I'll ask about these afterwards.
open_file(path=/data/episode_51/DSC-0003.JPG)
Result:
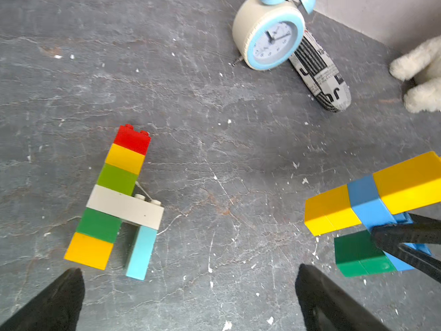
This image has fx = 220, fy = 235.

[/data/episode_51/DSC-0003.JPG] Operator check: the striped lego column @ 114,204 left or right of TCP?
Left.
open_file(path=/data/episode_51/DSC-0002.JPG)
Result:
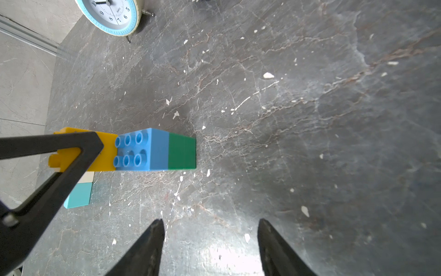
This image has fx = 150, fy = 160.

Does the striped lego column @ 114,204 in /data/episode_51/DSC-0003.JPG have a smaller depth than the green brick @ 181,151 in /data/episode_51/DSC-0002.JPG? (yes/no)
No.
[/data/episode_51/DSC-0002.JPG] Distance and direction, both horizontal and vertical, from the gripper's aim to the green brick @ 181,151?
Left: 3.1cm, up: 0.9cm.
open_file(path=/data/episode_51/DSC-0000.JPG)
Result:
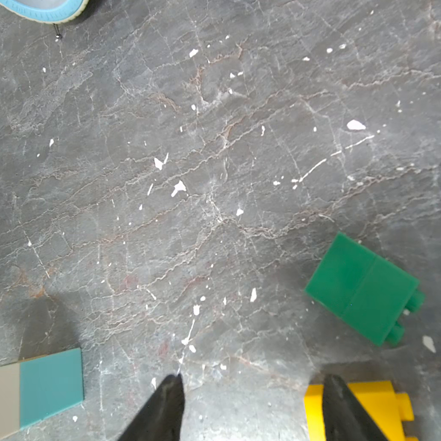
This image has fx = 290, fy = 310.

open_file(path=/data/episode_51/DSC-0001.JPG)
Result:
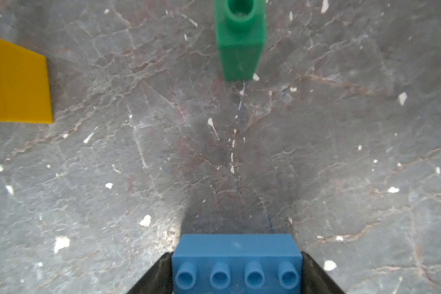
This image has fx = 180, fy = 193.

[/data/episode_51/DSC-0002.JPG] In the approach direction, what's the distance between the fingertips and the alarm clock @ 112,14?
21.5cm.
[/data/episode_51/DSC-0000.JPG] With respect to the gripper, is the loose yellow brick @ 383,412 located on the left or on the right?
Right.
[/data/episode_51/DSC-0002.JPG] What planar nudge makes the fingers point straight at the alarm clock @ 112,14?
Left: 14.9cm, up: 13.8cm.
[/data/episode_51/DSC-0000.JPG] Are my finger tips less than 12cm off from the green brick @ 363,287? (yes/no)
Yes.
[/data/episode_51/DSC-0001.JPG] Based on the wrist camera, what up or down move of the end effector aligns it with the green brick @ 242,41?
Up: 9.3cm.
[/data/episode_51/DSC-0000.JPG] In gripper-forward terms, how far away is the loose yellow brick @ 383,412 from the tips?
1.1cm.
